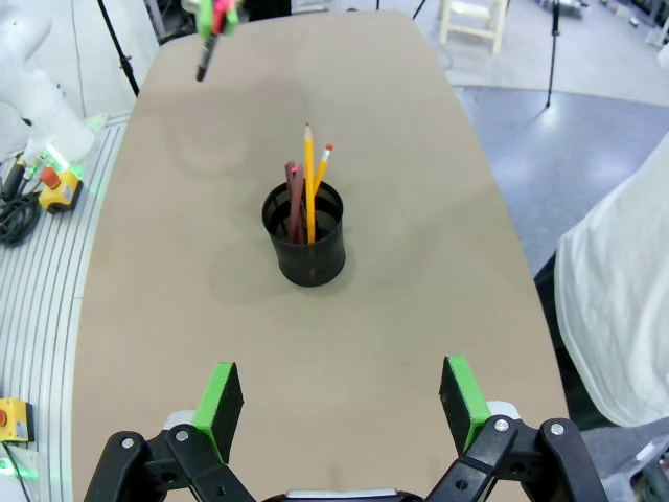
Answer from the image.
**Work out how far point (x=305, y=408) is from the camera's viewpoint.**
379 mm

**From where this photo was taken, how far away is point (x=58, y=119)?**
650 mm

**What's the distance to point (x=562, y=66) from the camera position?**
2189 mm

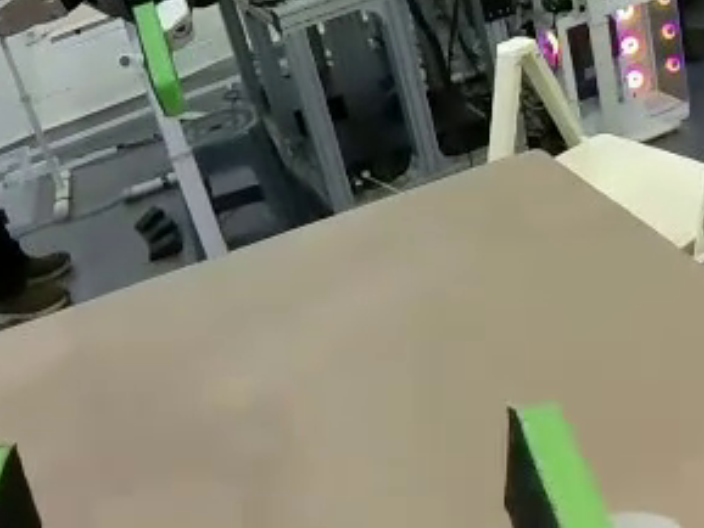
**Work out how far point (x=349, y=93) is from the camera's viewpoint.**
2839 mm

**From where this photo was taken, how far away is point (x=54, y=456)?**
555 mm

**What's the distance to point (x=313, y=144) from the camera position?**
2653 mm

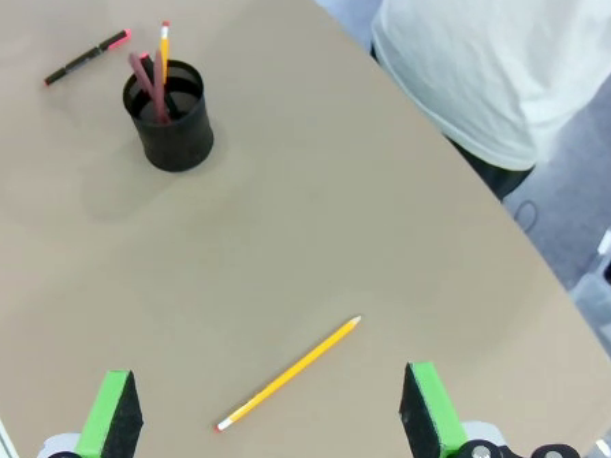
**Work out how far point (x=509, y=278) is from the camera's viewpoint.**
524 mm

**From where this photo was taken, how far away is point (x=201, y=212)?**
528 mm

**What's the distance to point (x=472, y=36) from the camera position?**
571 mm

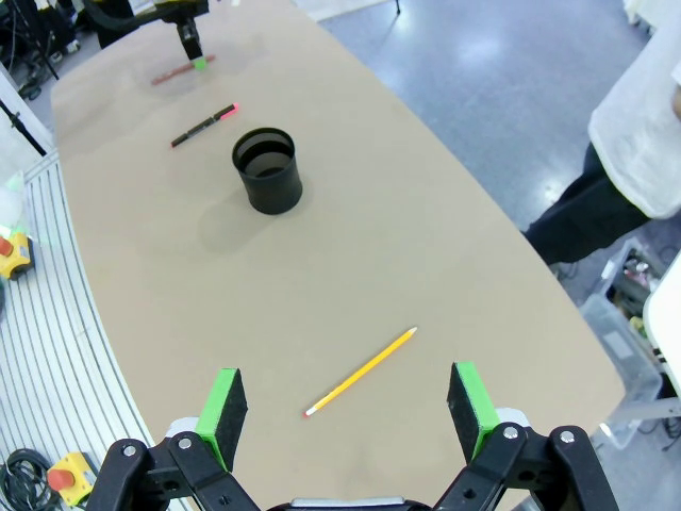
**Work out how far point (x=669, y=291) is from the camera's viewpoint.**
501 mm

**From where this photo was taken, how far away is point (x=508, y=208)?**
1605 mm

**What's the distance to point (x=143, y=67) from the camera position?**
682 mm

